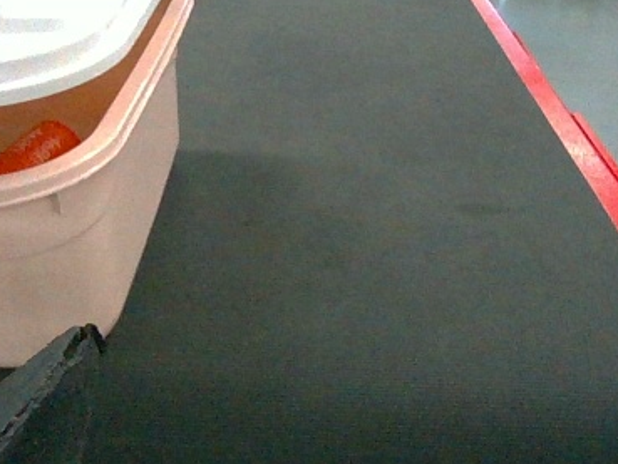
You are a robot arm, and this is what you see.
From the viewpoint of this photo, the capacitor seen at [25, 149] is 501 mm away.
From the viewpoint of this photo, point [27, 153] is 497 mm away.
From the viewpoint of this photo, point [111, 15] is 316 mm away.
From the viewpoint of this photo, point [347, 4] is 1019 mm away.
